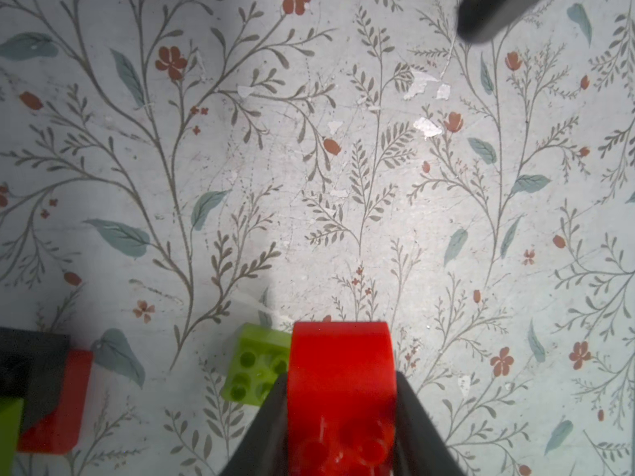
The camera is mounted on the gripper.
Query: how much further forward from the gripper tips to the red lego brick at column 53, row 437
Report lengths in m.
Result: Around 0.010 m forward.
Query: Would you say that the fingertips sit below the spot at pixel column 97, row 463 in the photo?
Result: No.
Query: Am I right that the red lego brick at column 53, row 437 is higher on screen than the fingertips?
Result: No.
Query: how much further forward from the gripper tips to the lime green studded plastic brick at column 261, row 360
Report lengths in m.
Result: Around 0.035 m forward.
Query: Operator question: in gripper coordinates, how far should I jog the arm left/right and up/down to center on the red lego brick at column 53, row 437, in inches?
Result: It's 5.2 in to the left and 1.9 in down.
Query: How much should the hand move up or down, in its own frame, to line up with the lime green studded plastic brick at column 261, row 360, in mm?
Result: Go 31 mm down.
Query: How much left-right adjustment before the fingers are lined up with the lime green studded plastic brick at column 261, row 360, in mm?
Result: Best guess: 40 mm to the left.
